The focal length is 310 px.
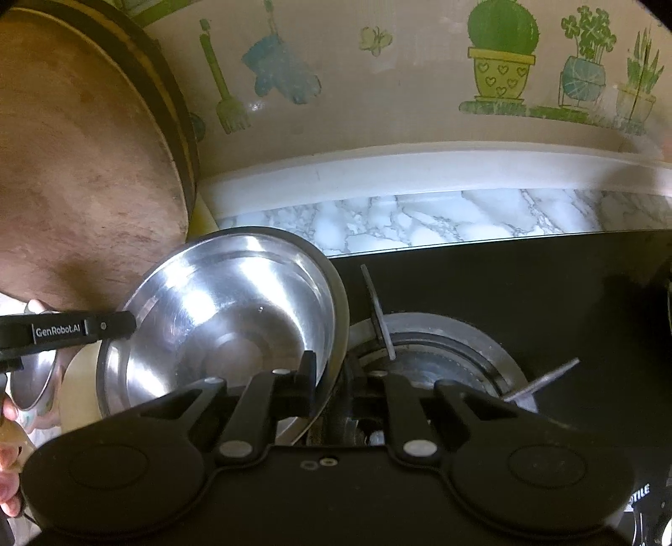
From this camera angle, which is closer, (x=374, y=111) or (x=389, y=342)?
(x=389, y=342)

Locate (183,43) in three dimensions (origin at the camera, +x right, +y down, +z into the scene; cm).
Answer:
(-13.2, -22.0, 19.7)

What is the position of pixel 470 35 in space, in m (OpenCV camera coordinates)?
(0.128, -0.227, 0.194)

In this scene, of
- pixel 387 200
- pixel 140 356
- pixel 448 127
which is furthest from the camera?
pixel 387 200

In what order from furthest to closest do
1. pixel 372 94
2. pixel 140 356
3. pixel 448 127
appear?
pixel 448 127 → pixel 372 94 → pixel 140 356

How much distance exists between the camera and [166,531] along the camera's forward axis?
0.032 m

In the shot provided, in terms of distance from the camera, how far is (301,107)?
0.885 feet

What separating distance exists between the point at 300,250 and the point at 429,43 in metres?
0.225

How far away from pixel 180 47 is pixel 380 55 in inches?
7.24

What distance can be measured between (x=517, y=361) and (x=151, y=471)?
25.4 cm

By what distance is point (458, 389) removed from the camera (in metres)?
0.082

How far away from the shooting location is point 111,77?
0.115 m

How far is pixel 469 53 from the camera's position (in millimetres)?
210

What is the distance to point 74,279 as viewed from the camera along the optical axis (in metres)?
0.259

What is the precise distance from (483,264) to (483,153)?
13.5 cm

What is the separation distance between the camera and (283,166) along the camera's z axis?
324 mm

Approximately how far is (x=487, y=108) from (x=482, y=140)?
0.042 meters

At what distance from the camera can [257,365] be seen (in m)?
0.191

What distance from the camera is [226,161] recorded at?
0.318m

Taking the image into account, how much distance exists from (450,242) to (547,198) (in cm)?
16.6

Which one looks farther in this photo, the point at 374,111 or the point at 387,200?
the point at 387,200

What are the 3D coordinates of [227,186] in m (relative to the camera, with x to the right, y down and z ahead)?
(-0.119, -0.116, 0.341)
